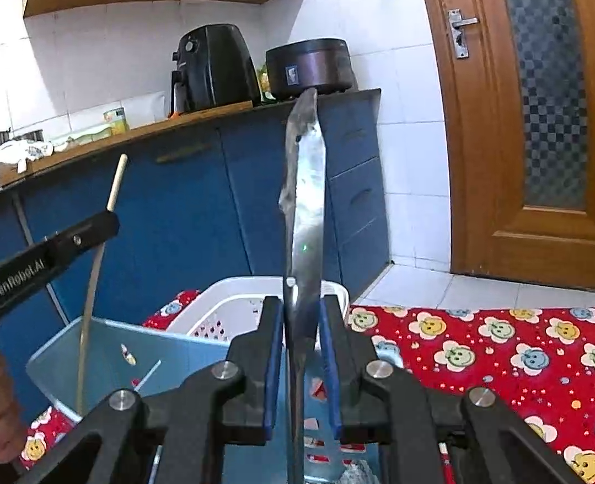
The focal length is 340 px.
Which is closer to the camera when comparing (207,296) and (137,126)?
(207,296)

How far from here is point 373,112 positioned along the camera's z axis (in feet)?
4.177

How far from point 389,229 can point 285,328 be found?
56.99 inches

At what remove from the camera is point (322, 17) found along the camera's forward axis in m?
1.219

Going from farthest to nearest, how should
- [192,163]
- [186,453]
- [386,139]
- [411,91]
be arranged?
[386,139] > [411,91] > [192,163] > [186,453]

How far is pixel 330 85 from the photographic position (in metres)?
1.090

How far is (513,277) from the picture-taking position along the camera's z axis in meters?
1.166

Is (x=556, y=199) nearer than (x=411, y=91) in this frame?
Yes

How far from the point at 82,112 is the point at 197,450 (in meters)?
1.162

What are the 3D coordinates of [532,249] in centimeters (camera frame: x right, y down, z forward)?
(89.7, 4.2, 106.5)

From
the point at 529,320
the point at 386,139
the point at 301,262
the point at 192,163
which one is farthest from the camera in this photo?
the point at 386,139

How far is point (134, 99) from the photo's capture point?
3.296 feet

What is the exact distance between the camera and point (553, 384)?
207 millimetres

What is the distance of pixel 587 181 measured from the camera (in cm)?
84.8

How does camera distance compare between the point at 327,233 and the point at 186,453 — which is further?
the point at 327,233

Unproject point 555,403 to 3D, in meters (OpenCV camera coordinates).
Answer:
(0.206, 0.135, 0.190)

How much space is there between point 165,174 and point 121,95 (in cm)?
59.0

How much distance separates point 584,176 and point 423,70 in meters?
0.723

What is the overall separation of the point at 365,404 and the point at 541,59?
1240mm

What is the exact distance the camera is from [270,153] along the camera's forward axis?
874 mm

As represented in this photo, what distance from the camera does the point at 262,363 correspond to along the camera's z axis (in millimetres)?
89

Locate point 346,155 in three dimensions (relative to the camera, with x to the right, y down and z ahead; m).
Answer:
(0.170, -0.302, 1.148)

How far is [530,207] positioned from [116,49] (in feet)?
5.231
